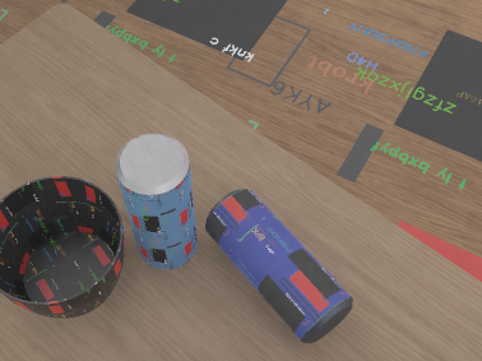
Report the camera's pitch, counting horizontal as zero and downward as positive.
~58°
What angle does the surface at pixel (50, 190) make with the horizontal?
~84°
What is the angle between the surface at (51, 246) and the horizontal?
~1°
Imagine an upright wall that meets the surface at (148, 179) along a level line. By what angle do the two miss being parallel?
~90°
